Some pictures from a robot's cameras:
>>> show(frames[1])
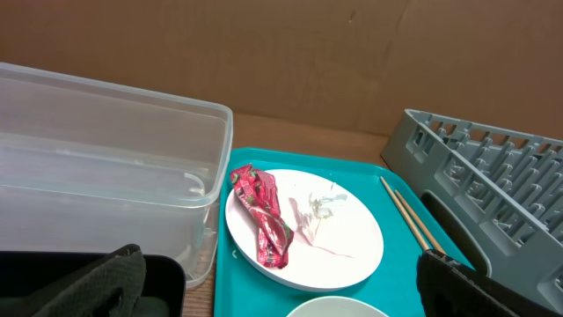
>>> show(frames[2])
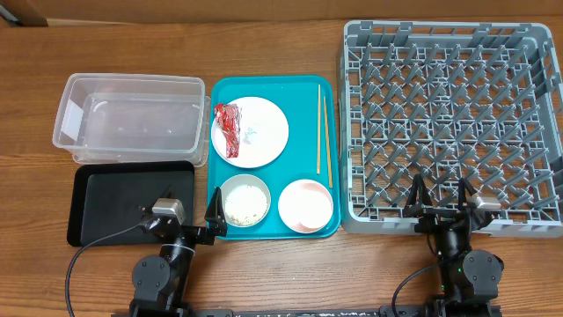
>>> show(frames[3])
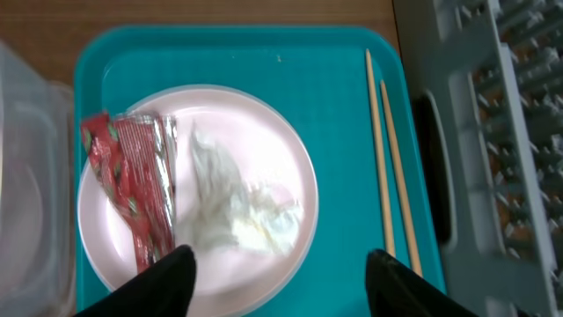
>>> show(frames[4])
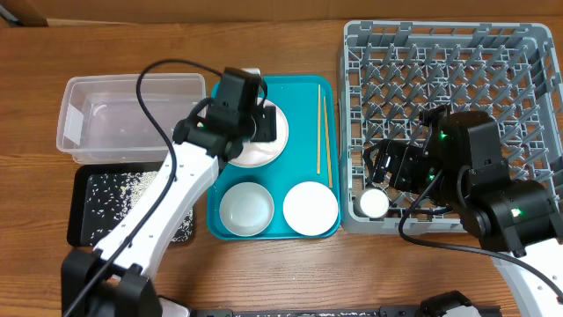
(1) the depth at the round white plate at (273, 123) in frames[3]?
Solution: 9.8 in
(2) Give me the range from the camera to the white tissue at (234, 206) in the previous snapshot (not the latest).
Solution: 9.8 in
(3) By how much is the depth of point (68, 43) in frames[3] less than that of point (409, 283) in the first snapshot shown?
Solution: 2.3 in
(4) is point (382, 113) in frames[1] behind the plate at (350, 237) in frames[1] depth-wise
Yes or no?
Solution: Yes
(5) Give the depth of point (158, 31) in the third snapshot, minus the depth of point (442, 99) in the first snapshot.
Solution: -15.7 in
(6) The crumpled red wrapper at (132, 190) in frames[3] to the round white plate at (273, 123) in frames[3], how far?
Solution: 4.8 in
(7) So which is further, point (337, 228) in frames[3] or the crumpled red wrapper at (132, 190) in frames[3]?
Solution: Point (337, 228) in frames[3]
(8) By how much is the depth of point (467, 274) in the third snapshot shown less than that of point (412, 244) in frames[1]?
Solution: 4.7 in
